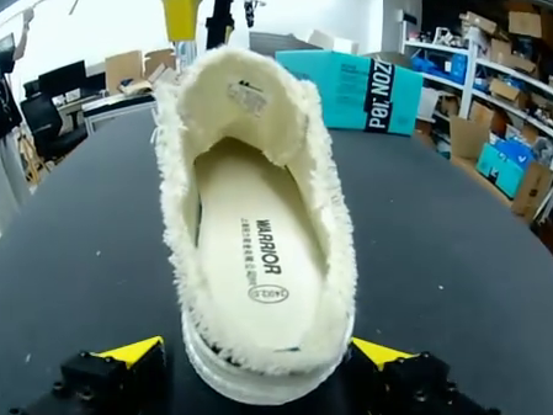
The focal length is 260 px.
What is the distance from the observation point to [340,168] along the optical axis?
11.87 inches

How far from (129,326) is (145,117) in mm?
565

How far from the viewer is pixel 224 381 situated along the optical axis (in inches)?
2.80

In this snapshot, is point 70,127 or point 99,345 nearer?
point 99,345

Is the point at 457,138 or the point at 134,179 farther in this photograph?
the point at 457,138

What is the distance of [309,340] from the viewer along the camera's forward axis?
0.250ft

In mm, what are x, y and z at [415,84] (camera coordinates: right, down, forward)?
(286, -259, 431)

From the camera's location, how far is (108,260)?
152 mm

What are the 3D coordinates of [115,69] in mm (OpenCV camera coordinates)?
(-1032, -978, 1307)

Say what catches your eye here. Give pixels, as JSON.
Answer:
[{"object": "insole", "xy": [254, 254]}, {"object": "tongue", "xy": [242, 95]}, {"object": "shoe", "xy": [176, 201]}]

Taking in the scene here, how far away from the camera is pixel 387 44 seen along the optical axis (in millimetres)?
2792

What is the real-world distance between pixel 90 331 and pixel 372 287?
6.77 inches

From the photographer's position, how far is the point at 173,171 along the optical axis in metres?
0.106

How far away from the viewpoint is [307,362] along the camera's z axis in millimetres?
69

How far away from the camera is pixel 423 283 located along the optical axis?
0.154 meters

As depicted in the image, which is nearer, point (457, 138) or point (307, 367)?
point (307, 367)

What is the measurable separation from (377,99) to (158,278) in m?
0.464

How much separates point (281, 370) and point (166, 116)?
0.116 m
